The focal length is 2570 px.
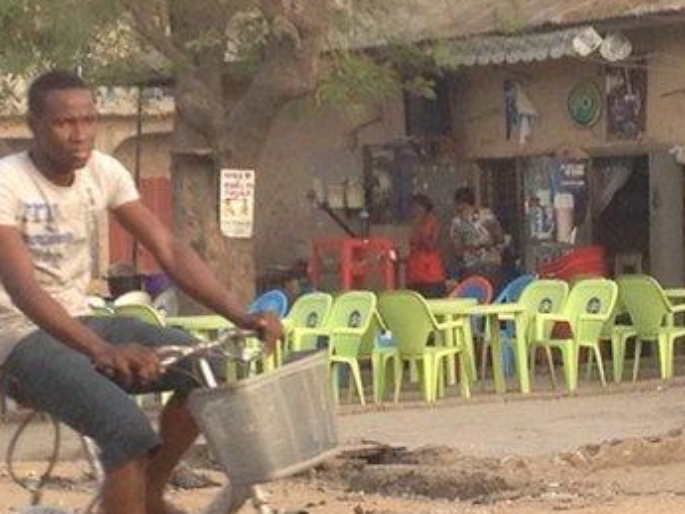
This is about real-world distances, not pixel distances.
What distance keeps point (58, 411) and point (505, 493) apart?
681 cm

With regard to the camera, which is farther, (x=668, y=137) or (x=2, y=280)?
(x=668, y=137)

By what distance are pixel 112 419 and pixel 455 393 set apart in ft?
46.7

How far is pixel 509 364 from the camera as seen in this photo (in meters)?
23.1

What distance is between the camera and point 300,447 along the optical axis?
710 cm

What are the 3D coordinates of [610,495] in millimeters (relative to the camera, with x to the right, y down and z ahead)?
(1446, 1285, 13868)

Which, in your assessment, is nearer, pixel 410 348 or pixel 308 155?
pixel 410 348

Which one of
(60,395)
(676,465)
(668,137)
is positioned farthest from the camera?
(668,137)

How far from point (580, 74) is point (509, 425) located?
28.6ft

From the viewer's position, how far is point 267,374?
696 cm

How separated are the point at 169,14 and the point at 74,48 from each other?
2.99 feet

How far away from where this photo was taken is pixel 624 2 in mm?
23856

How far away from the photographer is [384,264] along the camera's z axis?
26672 millimetres

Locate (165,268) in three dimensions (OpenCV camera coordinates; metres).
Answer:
(-0.53, 0.04, 7.70)

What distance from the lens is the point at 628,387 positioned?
68.4 ft

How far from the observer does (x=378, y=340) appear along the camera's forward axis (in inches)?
811

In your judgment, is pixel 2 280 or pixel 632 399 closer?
pixel 2 280

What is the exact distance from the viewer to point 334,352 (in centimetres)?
2020

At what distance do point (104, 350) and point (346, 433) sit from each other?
10.1 meters

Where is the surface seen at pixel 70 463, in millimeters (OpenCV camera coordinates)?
(-1740, 1321, 16447)

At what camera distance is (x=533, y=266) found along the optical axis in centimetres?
2681

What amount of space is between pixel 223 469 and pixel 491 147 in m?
20.2

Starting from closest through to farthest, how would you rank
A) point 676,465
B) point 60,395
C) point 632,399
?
point 60,395 → point 676,465 → point 632,399
